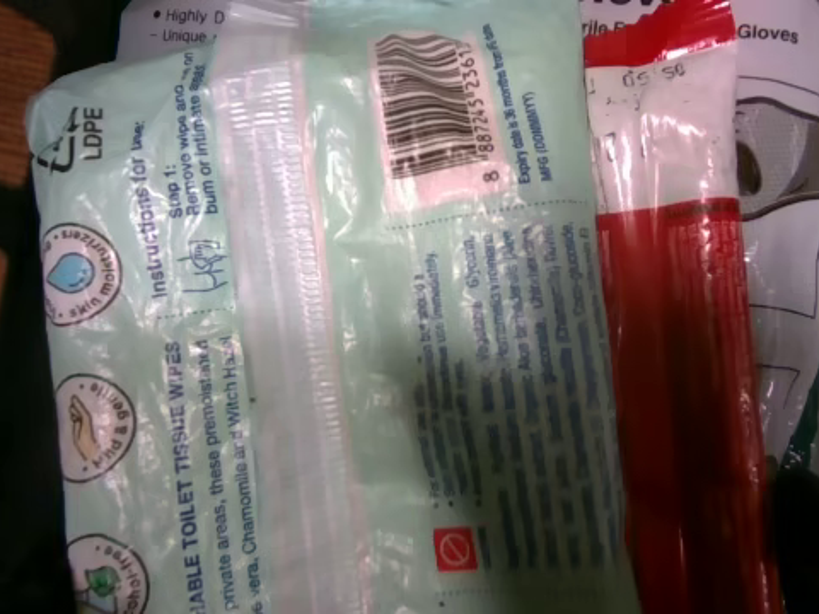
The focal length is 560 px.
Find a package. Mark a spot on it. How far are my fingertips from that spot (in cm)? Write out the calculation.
Where the fingertips would meet: at (485, 504), depth ≈ 9.5 cm
Package: at (662, 60), depth ≈ 8.1 cm
Forward = object depth - fingertip depth = 8.1 - 9.5 = -1.4 cm
Right of the fingertips ≈ 2.6 cm
Down from the fingertips ≈ -7.0 cm
Distance = sqrt(forward^2 + right^2 + down^2) = sqrt((-1.4)^2 + 2.6^2 + (-7.0)^2) = 7.6 cm
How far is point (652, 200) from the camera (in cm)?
7.7
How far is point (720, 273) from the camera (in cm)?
7.6
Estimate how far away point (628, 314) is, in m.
0.078
